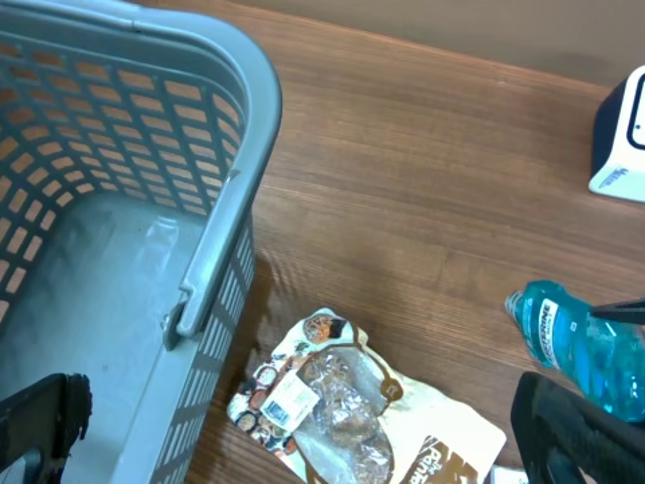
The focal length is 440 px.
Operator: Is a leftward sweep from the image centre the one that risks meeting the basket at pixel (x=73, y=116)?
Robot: yes
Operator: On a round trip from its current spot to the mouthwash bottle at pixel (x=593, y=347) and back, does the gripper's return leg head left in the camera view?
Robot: yes
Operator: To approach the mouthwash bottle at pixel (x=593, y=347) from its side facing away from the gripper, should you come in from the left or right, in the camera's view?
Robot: right
